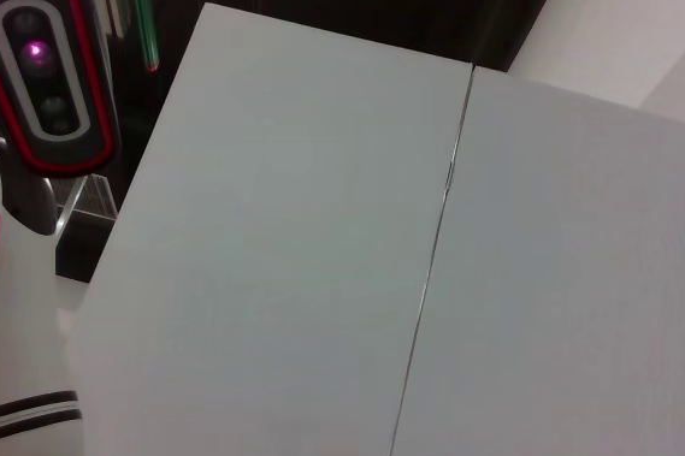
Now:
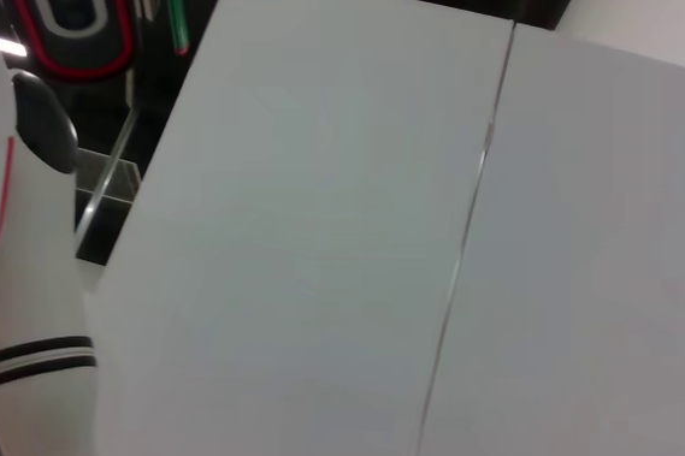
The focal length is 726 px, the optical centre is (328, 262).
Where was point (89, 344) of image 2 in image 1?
[73, 397]
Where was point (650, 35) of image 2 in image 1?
[609, 60]
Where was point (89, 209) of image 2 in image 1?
[60, 223]
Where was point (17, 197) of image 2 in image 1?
[2, 265]
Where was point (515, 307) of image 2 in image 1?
[477, 338]
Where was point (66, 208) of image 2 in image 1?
[47, 270]
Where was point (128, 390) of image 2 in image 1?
[104, 426]
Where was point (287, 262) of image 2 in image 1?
[258, 298]
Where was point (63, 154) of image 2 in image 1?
[43, 217]
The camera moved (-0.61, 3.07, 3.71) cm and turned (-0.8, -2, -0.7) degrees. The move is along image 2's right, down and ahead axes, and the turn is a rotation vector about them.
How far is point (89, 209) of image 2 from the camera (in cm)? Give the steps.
In image 1: (60, 223)
Lens distortion: small
With the camera's turn undone = (60, 223) rotated by (0.8, 2, 0.7) degrees = (89, 210)
Parallax in y = 210 - 209 = 1 px, too small to triangulate
Depth by eye ≈ 440.2 cm
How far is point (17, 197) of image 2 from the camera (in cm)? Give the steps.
In image 1: (2, 265)
Lens distortion: small
With the camera's turn undone = (2, 265) rotated by (0.8, 2, 0.7) degrees = (32, 251)
Parallax in y = 251 - 197 = 54 px
Pixels from centre = 251 - 262 = -11 px
Depth = (focal length * move down - pixels from centre * move ahead) / parallax = (726 * 3.07 - (-11) * 3.71) / 54 = (2228.82 - (-40.81)) / 54 = 2269.63 / 54 = 42.0 cm
